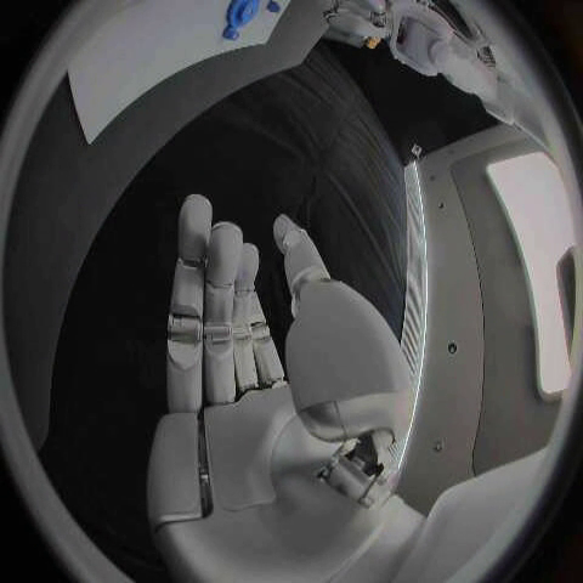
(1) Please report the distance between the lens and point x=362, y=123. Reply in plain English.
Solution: The distance from the camera to point x=362, y=123 is 120.1cm.
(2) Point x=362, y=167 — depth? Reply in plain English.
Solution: In camera coordinates, point x=362, y=167 has a depth of 104.6cm.
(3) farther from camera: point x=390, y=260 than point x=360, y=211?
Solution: yes
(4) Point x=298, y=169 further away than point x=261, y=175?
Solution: yes
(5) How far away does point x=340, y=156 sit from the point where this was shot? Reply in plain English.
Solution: In this image, the depth of point x=340, y=156 is roughly 91.0cm.
